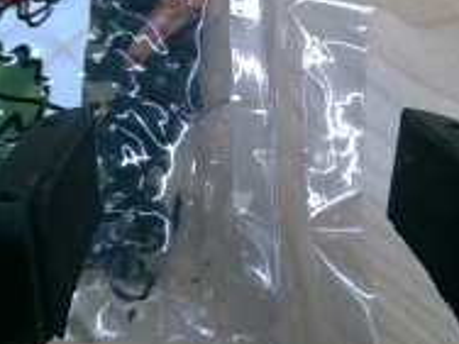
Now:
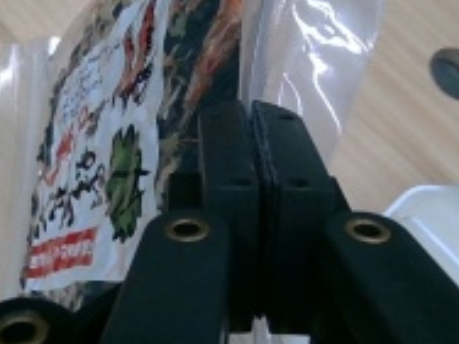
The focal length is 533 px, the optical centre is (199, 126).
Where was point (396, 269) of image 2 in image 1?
on the gripper
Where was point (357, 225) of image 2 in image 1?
on the gripper
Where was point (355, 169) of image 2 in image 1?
out of view
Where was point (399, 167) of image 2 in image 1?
out of view
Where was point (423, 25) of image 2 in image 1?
out of view
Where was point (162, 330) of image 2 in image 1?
on the gripper
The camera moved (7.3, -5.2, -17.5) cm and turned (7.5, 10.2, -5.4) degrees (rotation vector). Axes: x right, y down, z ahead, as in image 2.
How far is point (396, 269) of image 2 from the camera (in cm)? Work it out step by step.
In image 1: it moves with the camera, so can't triangulate
Depth ≈ 6.4 cm
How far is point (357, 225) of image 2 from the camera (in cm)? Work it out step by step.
In image 1: it moves with the camera, so can't triangulate
Depth ≈ 7.3 cm
